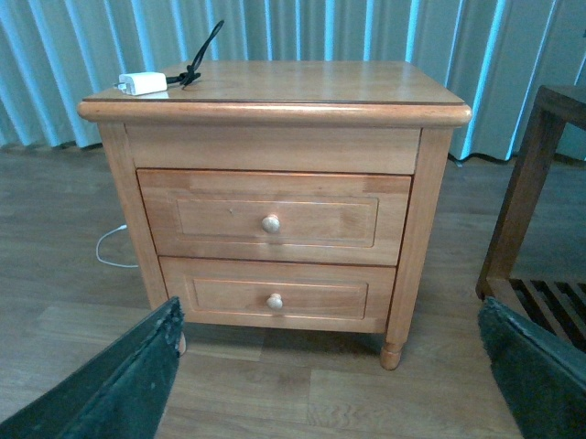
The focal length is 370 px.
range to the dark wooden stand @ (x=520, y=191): 71 centimeters.
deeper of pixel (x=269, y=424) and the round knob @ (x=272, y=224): Pixel (x=269, y=424).
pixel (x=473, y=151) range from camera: 161 centimeters.
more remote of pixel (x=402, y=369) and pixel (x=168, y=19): Pixel (x=168, y=19).
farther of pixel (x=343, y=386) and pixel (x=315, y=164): Pixel (x=343, y=386).
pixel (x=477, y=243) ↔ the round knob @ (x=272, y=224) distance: 79 centimeters.
